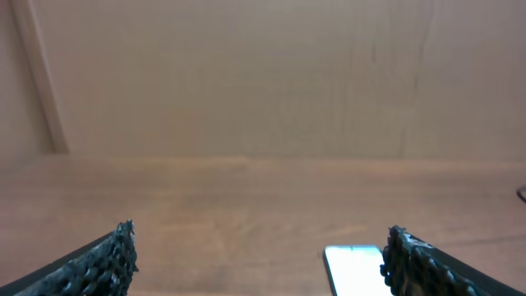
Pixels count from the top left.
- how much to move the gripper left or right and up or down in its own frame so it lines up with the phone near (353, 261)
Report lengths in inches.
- In the end effector's frame, pointing the fingers straight at the phone near (353, 261) calls for a shift of 4.5 in to the right and 8.1 in down.
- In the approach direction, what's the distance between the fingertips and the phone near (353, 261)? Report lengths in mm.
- Close to 168 mm.
